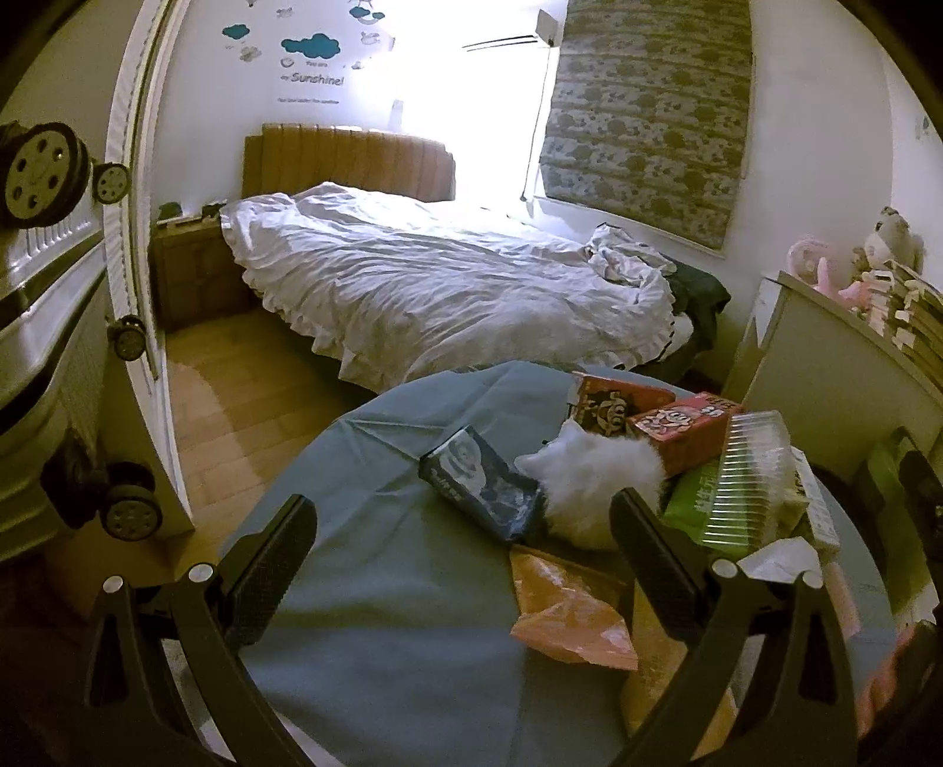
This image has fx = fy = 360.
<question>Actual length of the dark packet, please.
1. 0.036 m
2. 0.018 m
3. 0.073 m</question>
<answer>3</answer>
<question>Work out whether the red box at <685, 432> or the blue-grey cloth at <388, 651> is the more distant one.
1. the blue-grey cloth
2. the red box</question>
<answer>2</answer>
